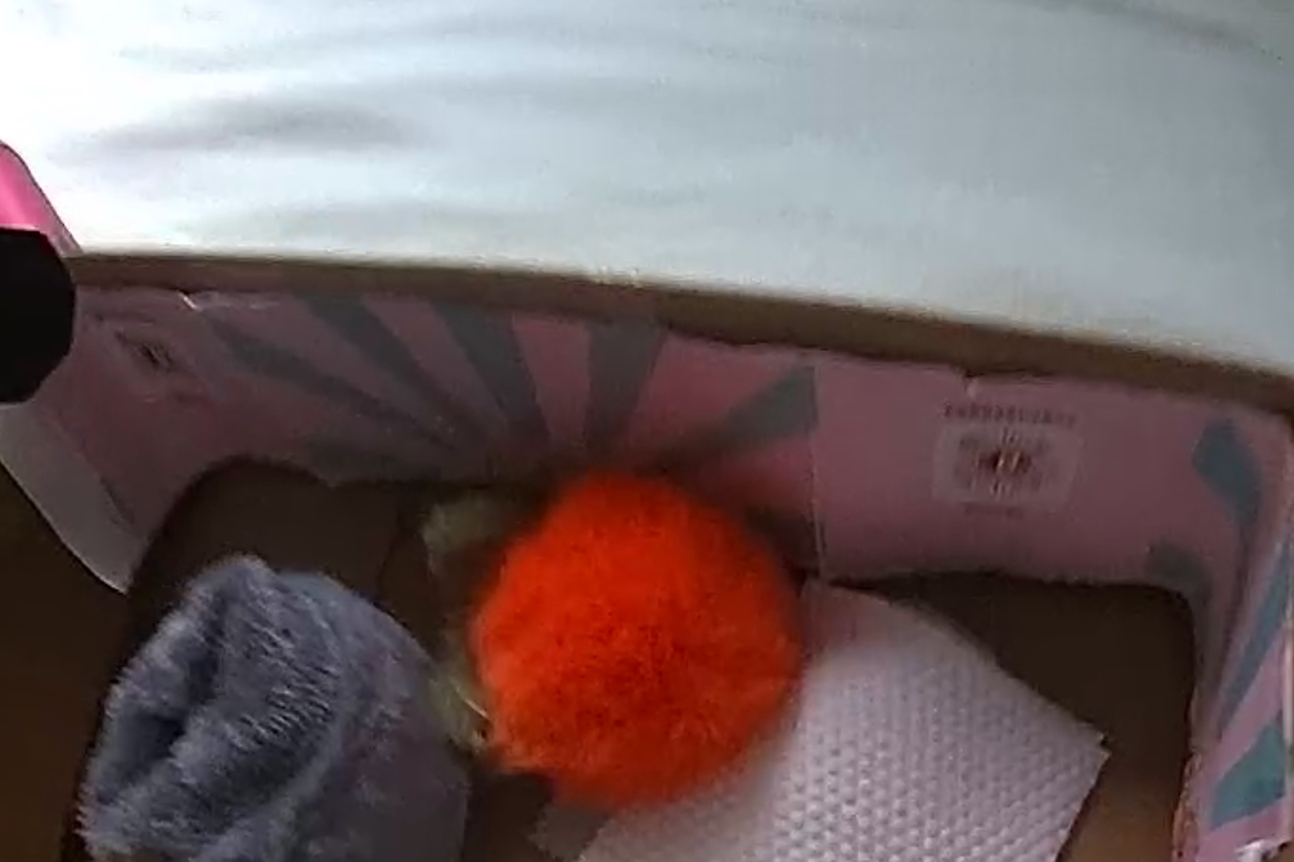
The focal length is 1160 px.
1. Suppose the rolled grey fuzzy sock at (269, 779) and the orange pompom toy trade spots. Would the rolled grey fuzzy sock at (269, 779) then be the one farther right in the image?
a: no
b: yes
b
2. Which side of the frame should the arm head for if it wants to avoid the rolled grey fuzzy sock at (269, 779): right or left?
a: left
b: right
b
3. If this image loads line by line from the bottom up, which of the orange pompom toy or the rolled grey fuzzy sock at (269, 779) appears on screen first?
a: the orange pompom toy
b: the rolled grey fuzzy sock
b
